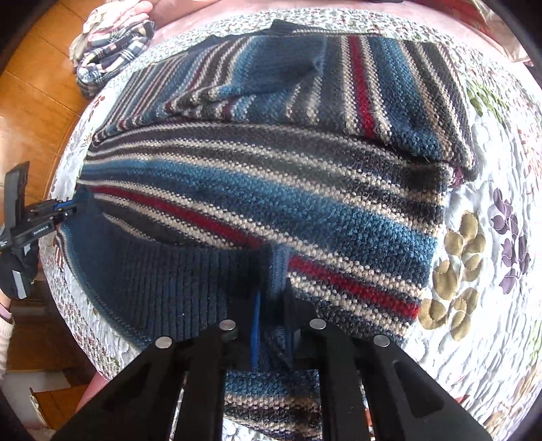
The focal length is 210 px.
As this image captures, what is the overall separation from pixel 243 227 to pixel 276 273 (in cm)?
4.4

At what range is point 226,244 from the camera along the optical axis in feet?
0.486

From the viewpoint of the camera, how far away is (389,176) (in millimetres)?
120

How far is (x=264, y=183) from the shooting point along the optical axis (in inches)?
5.83

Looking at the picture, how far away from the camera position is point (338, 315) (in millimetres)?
113

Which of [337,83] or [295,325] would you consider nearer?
[295,325]

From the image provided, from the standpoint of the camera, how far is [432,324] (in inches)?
3.88

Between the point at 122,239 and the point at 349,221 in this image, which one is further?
the point at 122,239

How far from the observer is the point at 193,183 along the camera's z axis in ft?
0.573

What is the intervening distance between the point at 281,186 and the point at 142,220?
0.474 ft

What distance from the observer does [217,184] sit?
163 millimetres

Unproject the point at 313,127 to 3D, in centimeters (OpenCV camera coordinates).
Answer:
(3.3, -8.1, 14.5)

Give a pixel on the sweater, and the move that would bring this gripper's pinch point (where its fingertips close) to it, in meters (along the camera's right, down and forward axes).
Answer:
(271,176), offset (-0.001, -0.076, 0.018)

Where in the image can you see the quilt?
[491,271]

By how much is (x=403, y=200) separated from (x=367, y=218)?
2.9 centimetres

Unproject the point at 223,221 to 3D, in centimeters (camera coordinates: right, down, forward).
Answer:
(-3.6, -0.7, 15.3)

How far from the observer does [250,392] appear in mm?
109

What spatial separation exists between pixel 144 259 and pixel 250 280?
4.10 inches

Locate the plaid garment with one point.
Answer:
(112, 51)

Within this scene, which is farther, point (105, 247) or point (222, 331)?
point (105, 247)
